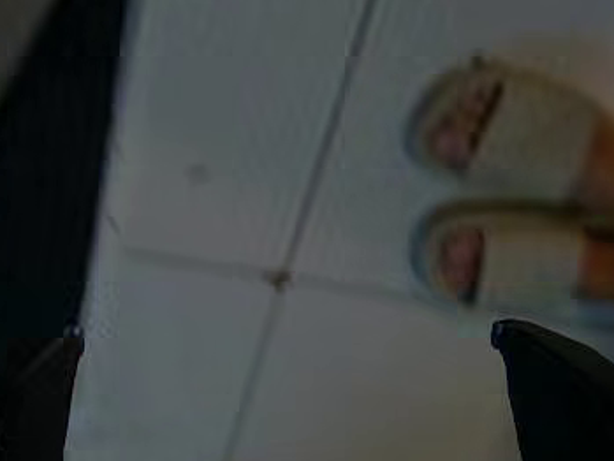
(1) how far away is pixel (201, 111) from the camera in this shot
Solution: 62.1 cm
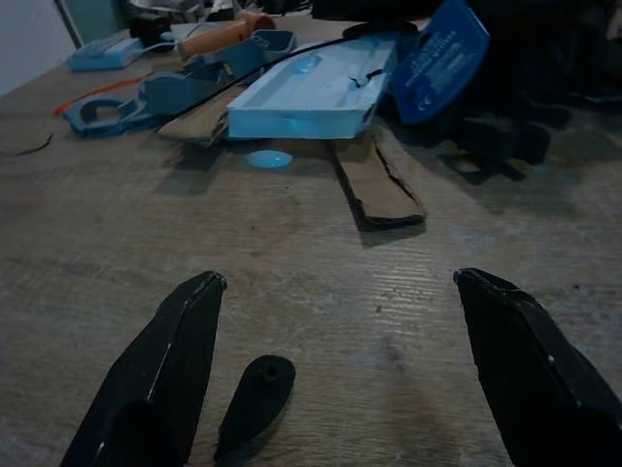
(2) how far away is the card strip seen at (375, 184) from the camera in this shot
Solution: 24.1 cm
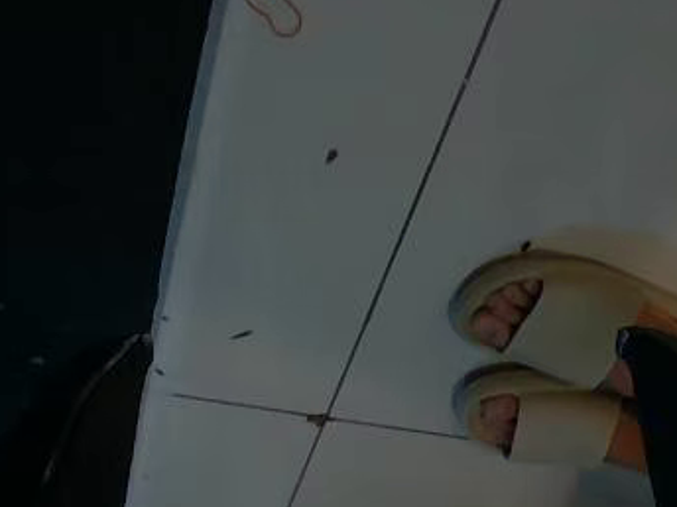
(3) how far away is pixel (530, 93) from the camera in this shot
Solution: 60.9 cm
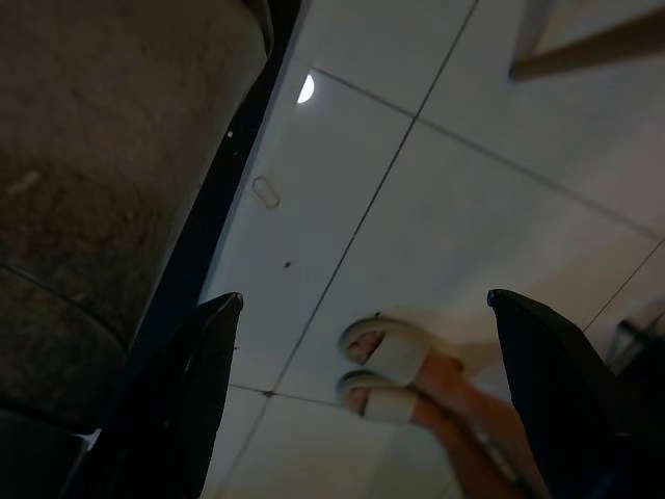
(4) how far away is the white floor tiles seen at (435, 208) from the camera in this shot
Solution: 66.1 cm
